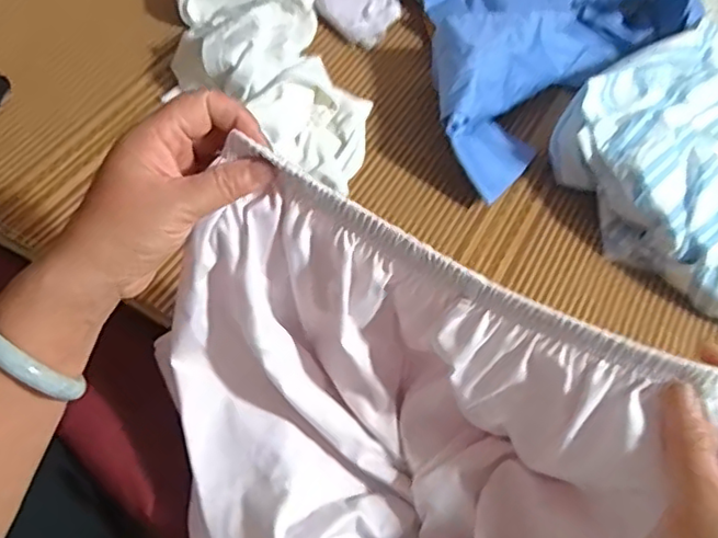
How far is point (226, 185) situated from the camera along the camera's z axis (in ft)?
1.210

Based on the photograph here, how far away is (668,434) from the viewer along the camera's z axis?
35.1 cm

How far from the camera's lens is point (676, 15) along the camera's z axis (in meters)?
0.780

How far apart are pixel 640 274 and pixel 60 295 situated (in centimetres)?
49.6

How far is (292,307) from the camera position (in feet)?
1.387

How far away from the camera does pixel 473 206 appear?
63.1 cm

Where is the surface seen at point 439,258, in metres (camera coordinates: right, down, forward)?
(0.043, -0.005, 0.372)

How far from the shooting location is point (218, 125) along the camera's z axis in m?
0.381

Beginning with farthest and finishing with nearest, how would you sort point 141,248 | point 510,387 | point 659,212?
point 659,212 > point 510,387 > point 141,248

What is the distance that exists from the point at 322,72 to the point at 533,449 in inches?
15.81

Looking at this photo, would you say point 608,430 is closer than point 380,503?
Yes

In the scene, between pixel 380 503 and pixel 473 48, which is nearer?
pixel 380 503

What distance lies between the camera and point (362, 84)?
70.4 cm

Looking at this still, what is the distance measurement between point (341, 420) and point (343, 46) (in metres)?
0.442

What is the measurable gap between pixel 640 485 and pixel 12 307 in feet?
1.130

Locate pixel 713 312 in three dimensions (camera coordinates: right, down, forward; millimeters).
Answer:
(302, 39, 594)

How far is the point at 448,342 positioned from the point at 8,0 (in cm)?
59.3

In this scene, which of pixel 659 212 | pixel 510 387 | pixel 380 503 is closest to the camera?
pixel 510 387

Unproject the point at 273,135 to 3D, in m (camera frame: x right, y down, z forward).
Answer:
(-0.075, -0.116, 0.590)

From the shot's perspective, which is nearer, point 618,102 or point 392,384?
point 392,384

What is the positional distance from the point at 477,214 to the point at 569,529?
0.307 meters

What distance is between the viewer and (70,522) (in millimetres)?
449

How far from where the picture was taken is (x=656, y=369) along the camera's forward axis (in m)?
0.364
